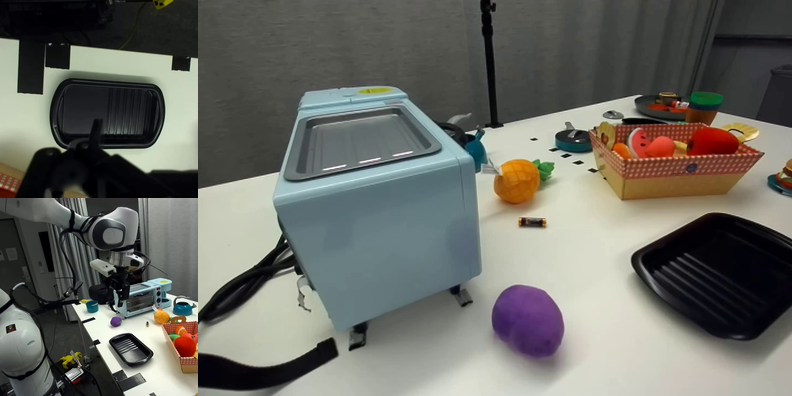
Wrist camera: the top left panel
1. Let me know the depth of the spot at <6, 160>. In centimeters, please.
45.3
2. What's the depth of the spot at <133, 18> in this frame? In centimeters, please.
119.8
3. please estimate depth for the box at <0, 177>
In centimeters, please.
37.7
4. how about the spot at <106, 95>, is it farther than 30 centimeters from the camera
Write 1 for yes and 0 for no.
1
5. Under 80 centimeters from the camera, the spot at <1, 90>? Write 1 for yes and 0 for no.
1
